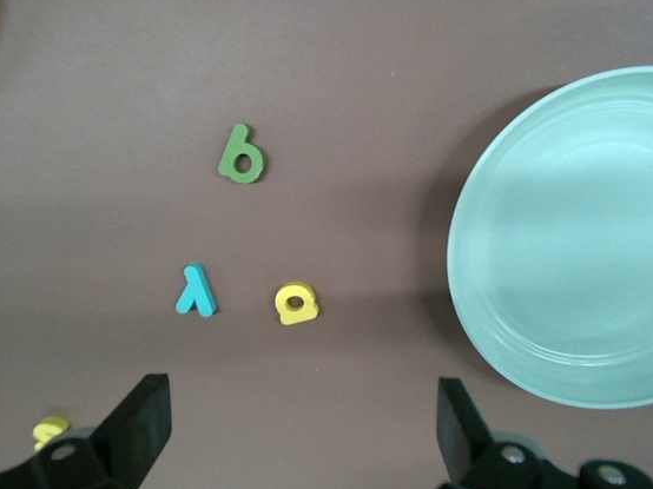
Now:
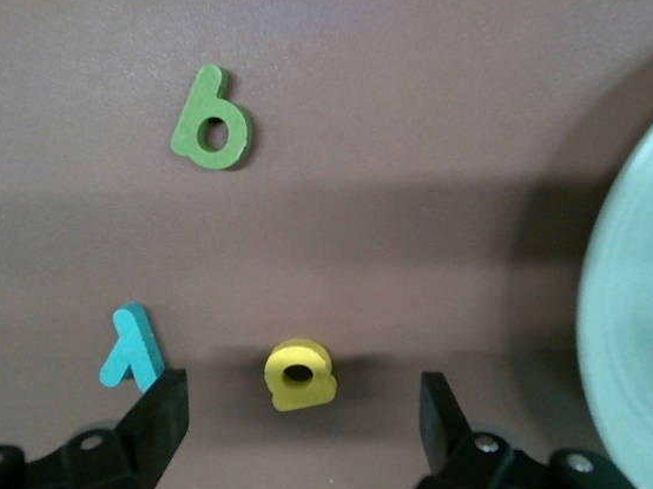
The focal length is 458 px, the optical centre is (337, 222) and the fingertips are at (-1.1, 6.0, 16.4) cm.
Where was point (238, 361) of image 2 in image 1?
[259, 295]
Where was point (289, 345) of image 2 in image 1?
[290, 285]
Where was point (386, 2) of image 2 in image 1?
[340, 87]
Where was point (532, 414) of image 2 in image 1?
[435, 322]
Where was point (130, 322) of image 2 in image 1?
[194, 274]
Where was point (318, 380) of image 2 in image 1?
[307, 305]
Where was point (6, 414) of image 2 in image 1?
[116, 334]
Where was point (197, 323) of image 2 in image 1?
[234, 273]
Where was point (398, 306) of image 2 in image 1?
[354, 259]
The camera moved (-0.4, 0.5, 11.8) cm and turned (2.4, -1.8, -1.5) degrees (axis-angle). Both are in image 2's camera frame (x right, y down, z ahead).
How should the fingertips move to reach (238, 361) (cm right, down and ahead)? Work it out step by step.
Same point in image 1: (259, 295)
Lens distortion: small
Corrected for the turn = (259, 295) rotated by (-2.4, 1.8, 1.5) degrees = (271, 313)
Shift in y = 313 - 361 = -48 px
Pixels from centre = 313 - 222 = 91 px
Depth = (focal length · move down - pixels from centre · move ahead) / shift = (458 · 0.5 - 91 · 11.8) / (-48) = (229 - 1073.8) / (-48) = -844.8 / (-48) = 17.6 cm
Right of the camera = (x - centre x) · depth / focal length = (238 - 337) · 17.6 / 458 = -3.8 cm
Down from the camera = (y - centre y) · depth / focal length = (361 - 222) · 17.6 / 458 = 5.3 cm
From the fingertips = (right, down, depth) - fingertips = (-3.8, 5.3, 17.6) - (-1.1, 6.0, 16.4) = (-2.7, -0.7, 1.2) cm
Between the fingers? maybe
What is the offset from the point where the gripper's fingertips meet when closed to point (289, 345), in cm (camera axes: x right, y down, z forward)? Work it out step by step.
Same point in image 1: (290, 285)
Lens distortion: small
Corrected for the turn = (290, 285) rotated by (-2.4, 1.8, 1.5) degrees = (302, 303)
Shift in y = 303 - 345 = -42 px
Pixels from centre = 303 - 222 = 81 px
Depth = (focal length · move down - pixels from centre · move ahead) / shift = (458 · 0.5 - 81 · 11.8) / (-42) = (229 - 955.8) / (-42) = -726.8 / (-42) = 17.3 cm
Right of the camera = (x - centre x) · depth / focal length = (289 - 337) · 17.3 / 458 = -1.8 cm
Down from the camera = (y - centre y) · depth / focal length = (345 - 222) · 17.3 / 458 = 4.6 cm
From the fingertips = (right, down, depth) - fingertips = (-1.8, 4.6, 17.3) - (-1.1, 6.0, 16.4) = (-0.7, -1.4, 0.9) cm
Between the fingers? maybe
